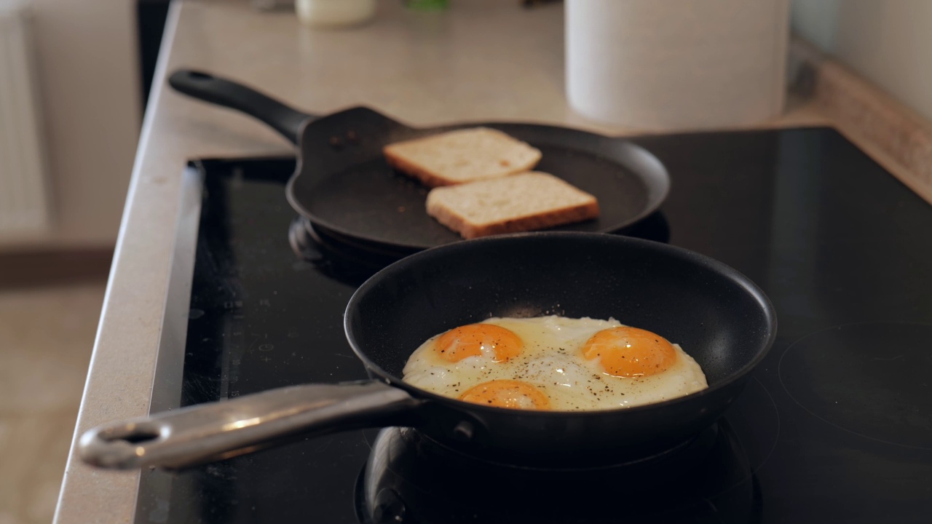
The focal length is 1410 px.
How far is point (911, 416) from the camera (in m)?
0.774
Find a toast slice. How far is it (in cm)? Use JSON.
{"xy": [509, 205], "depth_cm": 105.4}
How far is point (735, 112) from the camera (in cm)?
127.5
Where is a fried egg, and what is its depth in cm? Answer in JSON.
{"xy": [555, 365], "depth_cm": 77.8}
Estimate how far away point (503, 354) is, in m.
0.787
